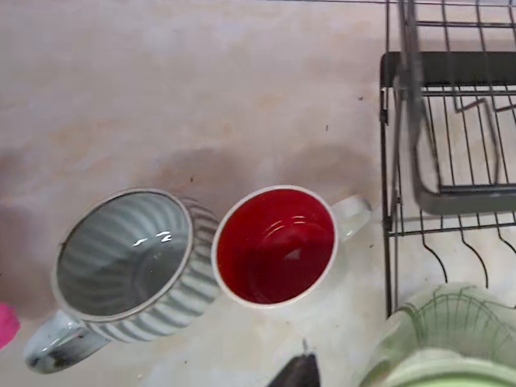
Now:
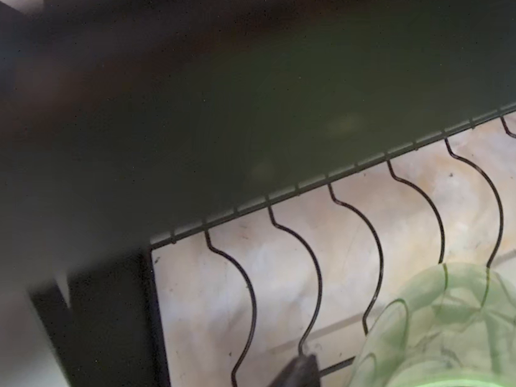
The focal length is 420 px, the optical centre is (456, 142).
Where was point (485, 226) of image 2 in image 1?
out of view
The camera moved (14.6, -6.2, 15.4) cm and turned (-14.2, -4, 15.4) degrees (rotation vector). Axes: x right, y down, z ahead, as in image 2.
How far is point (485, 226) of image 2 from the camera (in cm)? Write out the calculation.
Match in image 1: out of view, so can't triangulate
Depth ~ 23.9 cm
